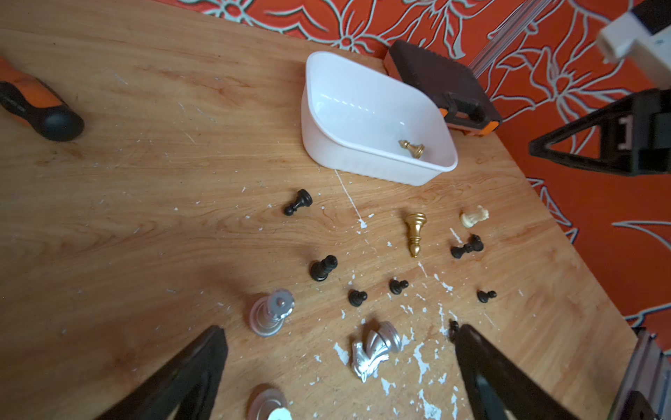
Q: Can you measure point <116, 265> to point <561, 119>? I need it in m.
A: 0.881 meters
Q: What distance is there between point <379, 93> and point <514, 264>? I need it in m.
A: 0.365 meters
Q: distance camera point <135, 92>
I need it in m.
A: 0.257 meters
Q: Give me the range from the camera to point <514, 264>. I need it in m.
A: 0.413 meters
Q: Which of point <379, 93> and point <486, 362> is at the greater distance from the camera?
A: point <379, 93>
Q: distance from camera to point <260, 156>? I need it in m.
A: 0.288 meters
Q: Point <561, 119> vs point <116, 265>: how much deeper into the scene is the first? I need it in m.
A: 0.412 meters
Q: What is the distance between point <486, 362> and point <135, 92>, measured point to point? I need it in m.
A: 0.363 meters
